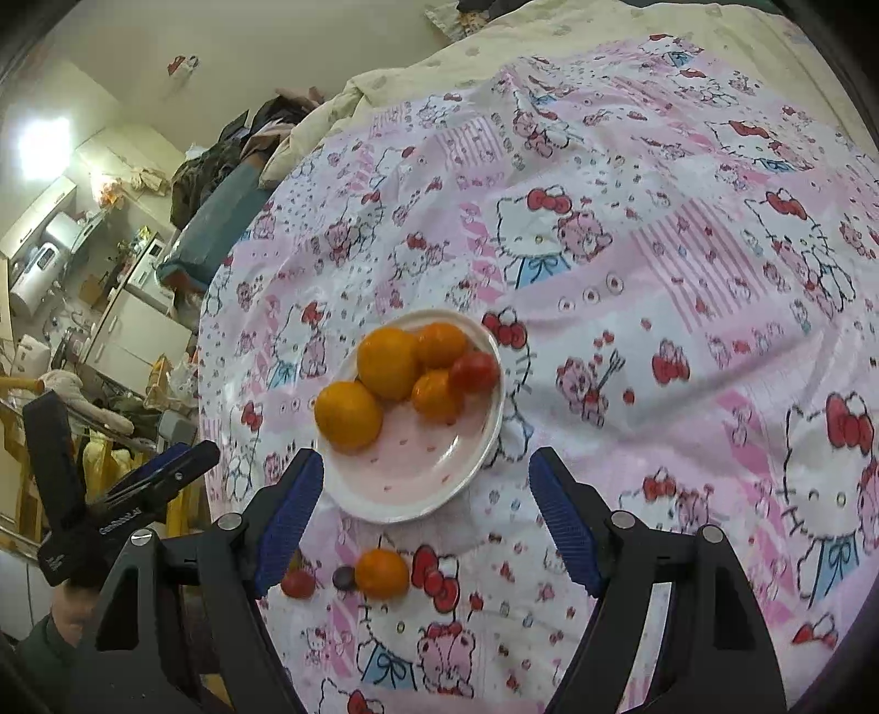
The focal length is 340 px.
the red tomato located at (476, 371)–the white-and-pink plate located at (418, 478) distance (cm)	10.2
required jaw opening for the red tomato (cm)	3.7
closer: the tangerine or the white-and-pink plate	tangerine
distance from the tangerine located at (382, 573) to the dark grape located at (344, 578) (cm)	5.2
